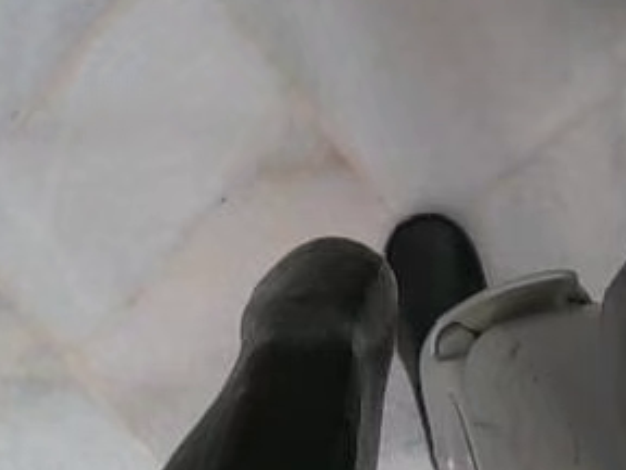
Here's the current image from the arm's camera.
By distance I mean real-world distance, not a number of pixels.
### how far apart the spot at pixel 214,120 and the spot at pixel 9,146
Around 13.8 cm.

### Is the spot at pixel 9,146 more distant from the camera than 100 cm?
Nope.

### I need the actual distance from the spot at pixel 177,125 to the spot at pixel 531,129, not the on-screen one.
Around 23.7 cm.

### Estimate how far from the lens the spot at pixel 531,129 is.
Around 58.3 cm.

